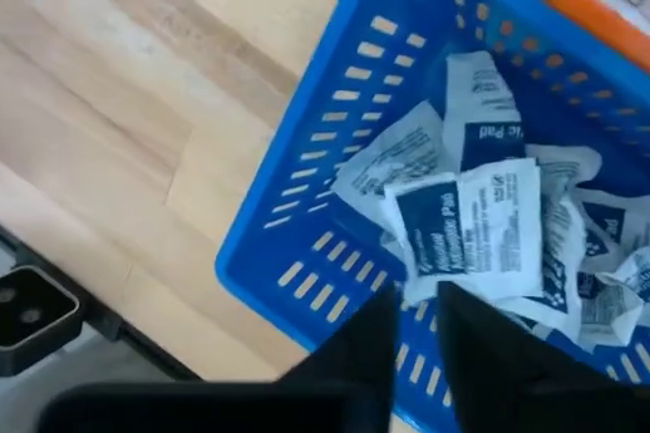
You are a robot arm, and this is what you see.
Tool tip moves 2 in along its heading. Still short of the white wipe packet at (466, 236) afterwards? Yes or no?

No

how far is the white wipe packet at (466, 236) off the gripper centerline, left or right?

Best guess: 1.7 cm right.

